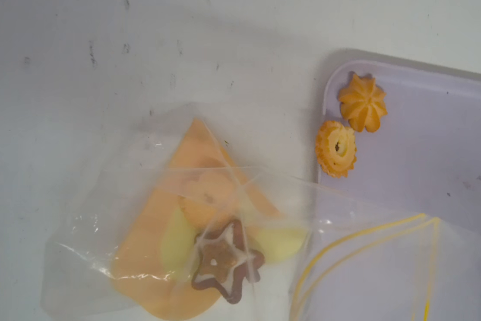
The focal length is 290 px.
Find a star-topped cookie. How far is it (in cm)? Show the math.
Position in the image: (228, 261)
Edge pixels: (193, 287), (249, 249)
Apparent size = √((249 - 193)² + (287 - 249)²) = 68 px
Actual size ≈ 4.7 cm
Depth = focal length · actual size / apparent size = 290 · 4.7 / 68 = 20.0 cm
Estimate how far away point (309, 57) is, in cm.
25.0
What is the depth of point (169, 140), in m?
0.22
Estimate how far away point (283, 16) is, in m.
0.25
